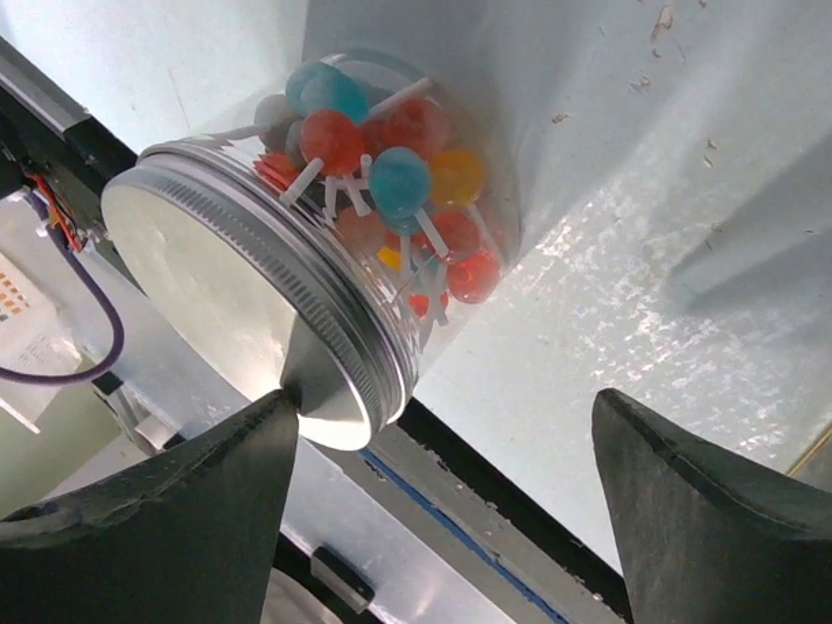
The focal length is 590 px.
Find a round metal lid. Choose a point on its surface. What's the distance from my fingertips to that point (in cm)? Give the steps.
Where the fingertips would meet: at (443, 399), depth ~ 14.9 cm
Round metal lid: at (250, 292), depth ~ 11.4 cm
Forward = object depth - fingertip depth = 11.4 - 14.9 = -3.5 cm
Right of the fingertips ~ -3.7 cm
Down from the fingertips ~ -2.5 cm
Total distance = sqrt(forward**2 + right**2 + down**2) = sqrt((-3.5)**2 + (-3.7)**2 + (-2.5)**2) = 5.7 cm
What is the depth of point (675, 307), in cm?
14.1
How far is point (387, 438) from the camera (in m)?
0.308
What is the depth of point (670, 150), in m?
0.115
